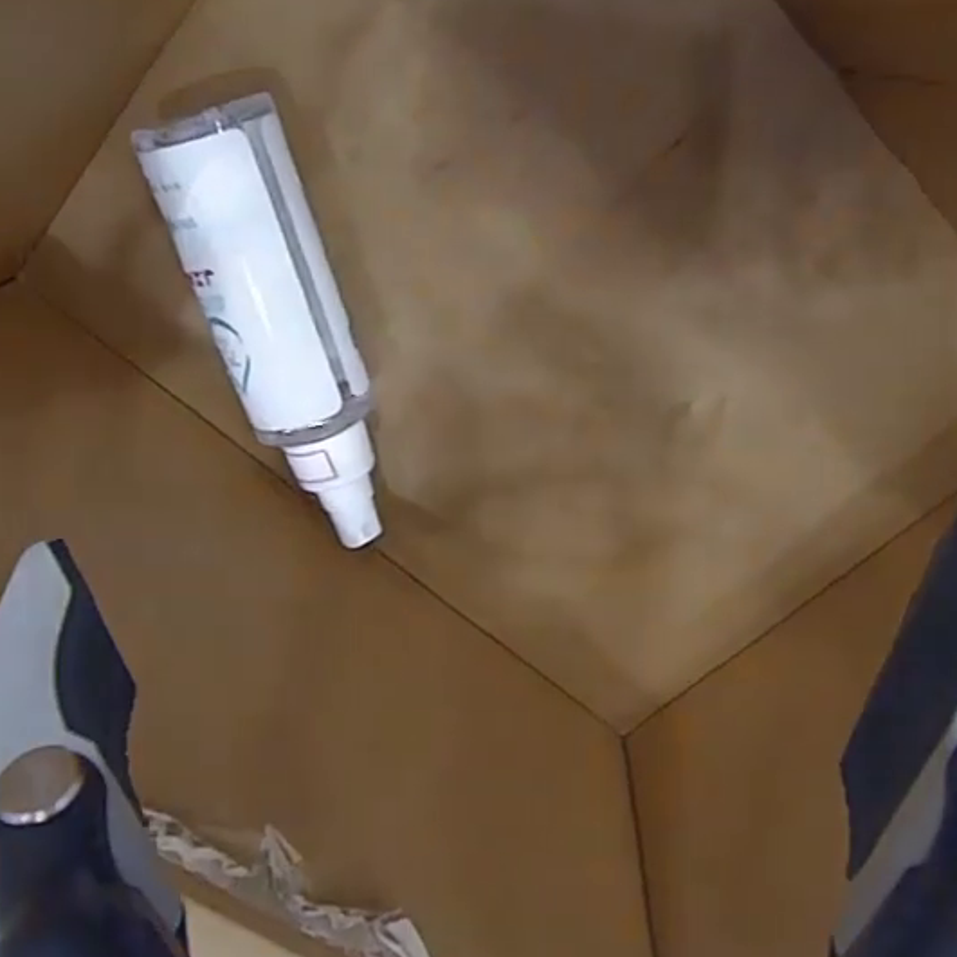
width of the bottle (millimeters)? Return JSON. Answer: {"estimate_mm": 38}
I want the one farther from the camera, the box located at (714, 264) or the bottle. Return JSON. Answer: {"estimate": "box"}
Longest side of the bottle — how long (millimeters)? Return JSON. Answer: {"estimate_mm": 141}
